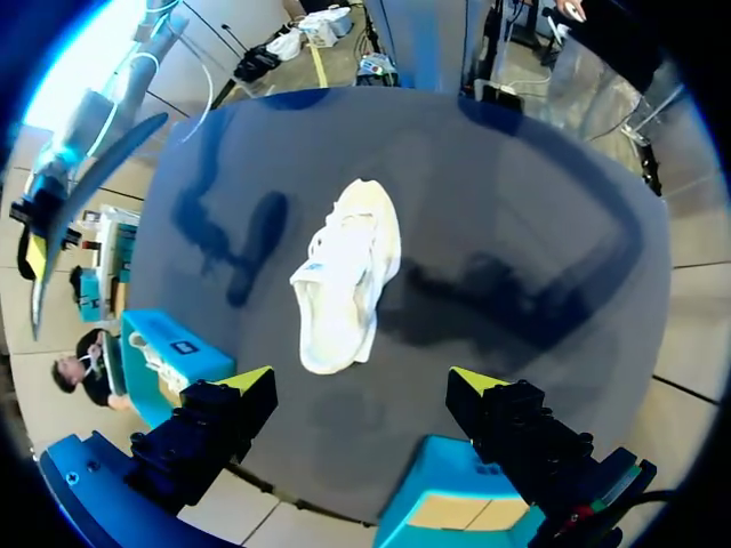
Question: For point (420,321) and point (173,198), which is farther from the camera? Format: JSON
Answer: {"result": "point (173,198)"}

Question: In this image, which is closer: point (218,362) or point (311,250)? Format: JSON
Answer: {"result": "point (311,250)"}

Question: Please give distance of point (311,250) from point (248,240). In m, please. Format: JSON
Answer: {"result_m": 0.222}

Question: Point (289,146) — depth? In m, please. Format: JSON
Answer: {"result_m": 0.433}

